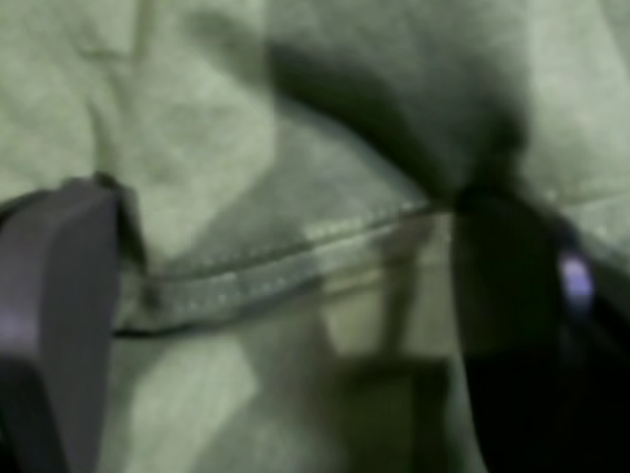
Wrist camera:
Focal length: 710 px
Q: camera to point [511, 250] distance pls
I need it in cm.
A: Somewhere near 9.0 centimetres.
Q: Estimate depth: point [31, 234]. I need it in cm.
A: I'd say 8.1 centimetres.
Q: If you stretched a string from point [356, 338] straight to point [437, 385], how long would it be? I need it in cm.
A: Straight line: 1.4 centimetres.
Q: Estimate the camera's range to point [69, 143]. I need it in cm.
A: Its depth is about 10.3 centimetres.
Q: In this photo, does point [437, 385] lie less than 7 centimetres from the point the shot was taken from?
A: no
Q: Roughly how far is point [511, 250] from point [247, 218] in the actual scene? I need it in cm.
A: Around 3.6 centimetres.
Q: Please estimate how far point [69, 143] lies from point [18, 308]. I need it in cm.
A: The distance is about 3.4 centimetres.
Q: Estimate the camera's range to point [356, 338]. I need it in cm.
A: Roughly 10.6 centimetres.
